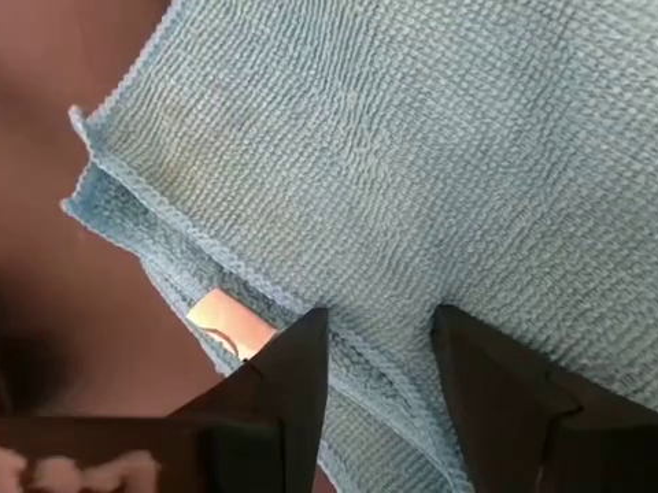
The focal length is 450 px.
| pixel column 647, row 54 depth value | 3 inches |
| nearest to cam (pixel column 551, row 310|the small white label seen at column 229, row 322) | pixel column 551, row 310 |
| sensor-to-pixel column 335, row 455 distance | 5 inches |
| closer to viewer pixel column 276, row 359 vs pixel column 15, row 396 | pixel column 276, row 359 |
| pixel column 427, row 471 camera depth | 4 inches |
